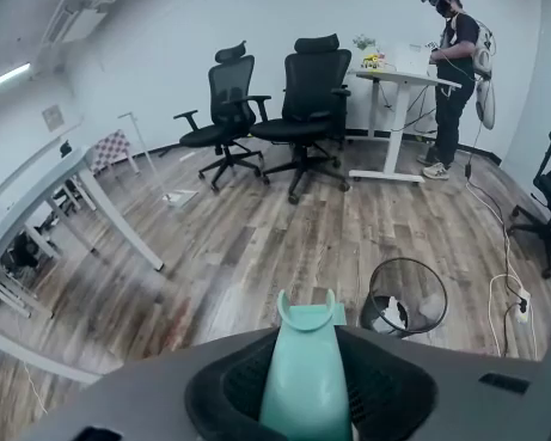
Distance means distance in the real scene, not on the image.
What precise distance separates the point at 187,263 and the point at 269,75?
229.2 centimetres

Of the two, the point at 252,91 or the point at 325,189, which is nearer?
the point at 325,189

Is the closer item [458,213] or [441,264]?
[441,264]

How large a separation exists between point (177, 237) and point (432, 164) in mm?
2211

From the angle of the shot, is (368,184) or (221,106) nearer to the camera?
(368,184)

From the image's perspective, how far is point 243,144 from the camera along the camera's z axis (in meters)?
2.401

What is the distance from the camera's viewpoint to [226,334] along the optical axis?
66.4 centimetres

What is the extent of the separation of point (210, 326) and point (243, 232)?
1.827 ft

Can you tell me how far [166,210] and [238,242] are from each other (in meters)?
0.881

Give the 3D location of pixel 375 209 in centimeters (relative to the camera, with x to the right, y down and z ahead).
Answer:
(62.5, -7.9, 102.4)

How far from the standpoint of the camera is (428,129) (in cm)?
170.1

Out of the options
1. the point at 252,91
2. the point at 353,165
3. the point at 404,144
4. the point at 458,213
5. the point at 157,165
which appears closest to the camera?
the point at 458,213

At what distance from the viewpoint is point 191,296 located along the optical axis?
32.67 inches

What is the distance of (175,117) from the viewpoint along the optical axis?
4.538 ft

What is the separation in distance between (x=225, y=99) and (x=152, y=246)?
136.0cm

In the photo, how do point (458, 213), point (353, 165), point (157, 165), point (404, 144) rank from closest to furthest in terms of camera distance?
point (458, 213)
point (353, 165)
point (404, 144)
point (157, 165)

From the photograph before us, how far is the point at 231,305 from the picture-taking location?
75.7 cm

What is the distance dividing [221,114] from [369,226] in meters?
1.607

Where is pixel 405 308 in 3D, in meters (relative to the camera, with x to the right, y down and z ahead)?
(0.510, 0.349, 0.547)

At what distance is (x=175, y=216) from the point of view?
4.560 ft

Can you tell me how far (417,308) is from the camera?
1.625 ft

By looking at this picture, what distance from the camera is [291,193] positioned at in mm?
1181

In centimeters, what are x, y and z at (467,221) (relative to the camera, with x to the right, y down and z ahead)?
(125.4, -2.9, 79.3)
